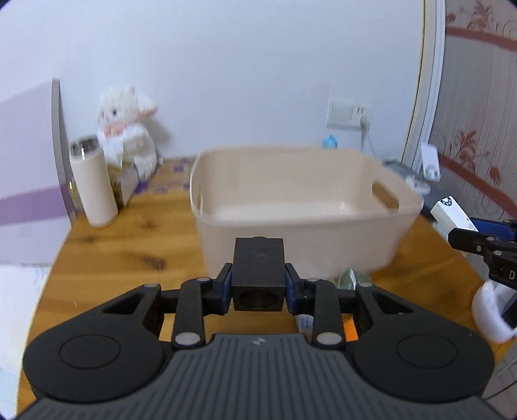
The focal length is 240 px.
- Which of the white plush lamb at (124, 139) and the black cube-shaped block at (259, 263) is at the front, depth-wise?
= black cube-shaped block
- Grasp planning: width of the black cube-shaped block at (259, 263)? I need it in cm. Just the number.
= 3.0
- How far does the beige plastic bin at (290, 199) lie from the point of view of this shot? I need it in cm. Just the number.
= 44.4
